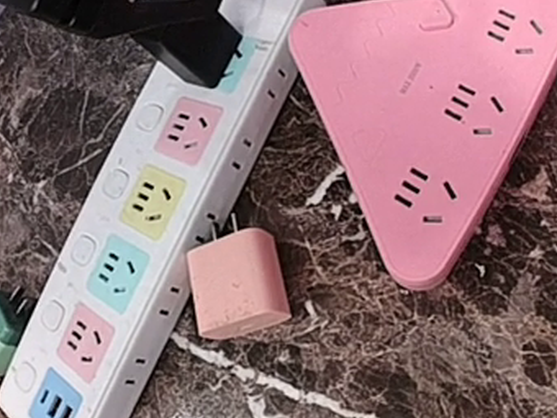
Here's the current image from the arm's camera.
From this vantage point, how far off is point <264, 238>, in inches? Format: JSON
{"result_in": 10.3}
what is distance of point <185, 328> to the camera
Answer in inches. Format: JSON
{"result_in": 11.4}
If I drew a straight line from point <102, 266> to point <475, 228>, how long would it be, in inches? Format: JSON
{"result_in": 7.4}
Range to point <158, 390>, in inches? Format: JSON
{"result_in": 11.3}
